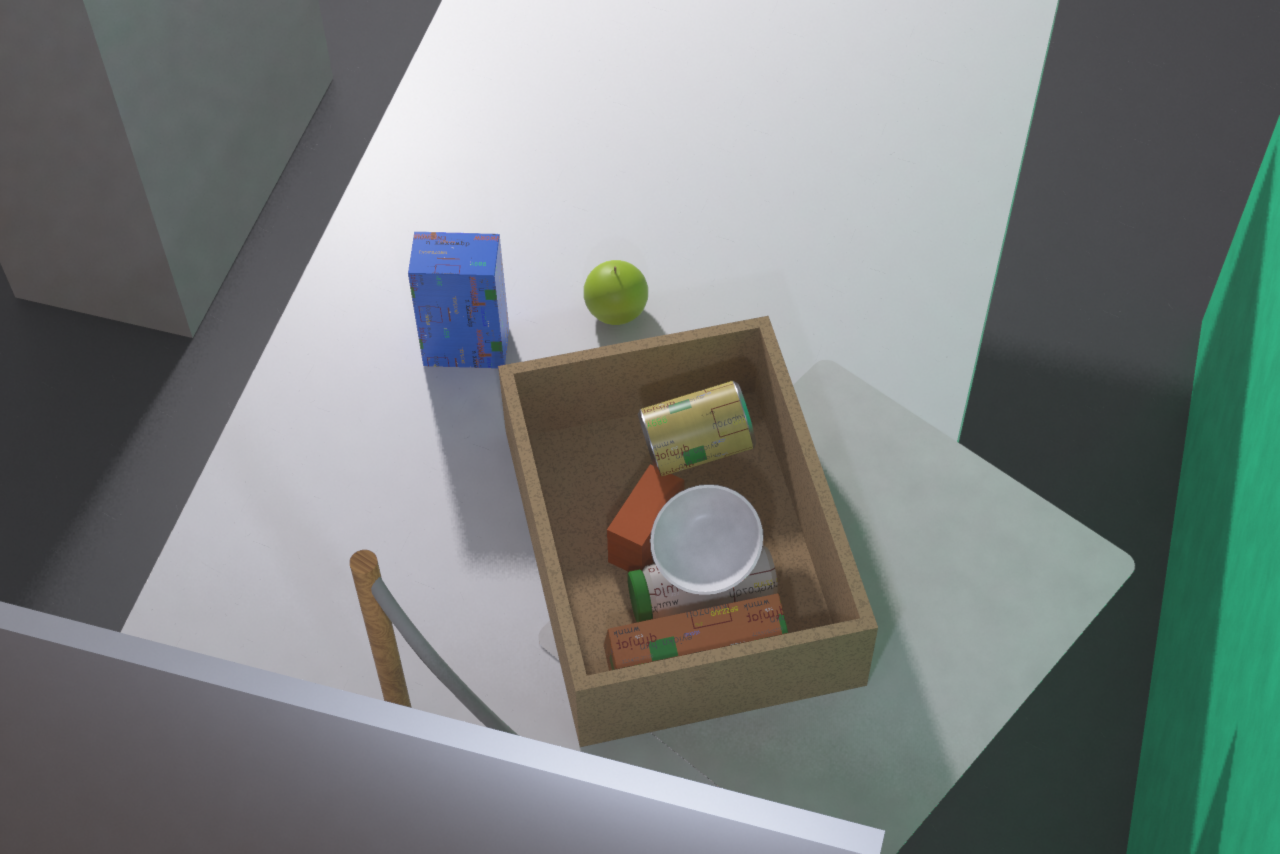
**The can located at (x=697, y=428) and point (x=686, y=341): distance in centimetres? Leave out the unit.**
13

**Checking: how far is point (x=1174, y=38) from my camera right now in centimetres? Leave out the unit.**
356

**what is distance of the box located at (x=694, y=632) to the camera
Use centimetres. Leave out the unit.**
184

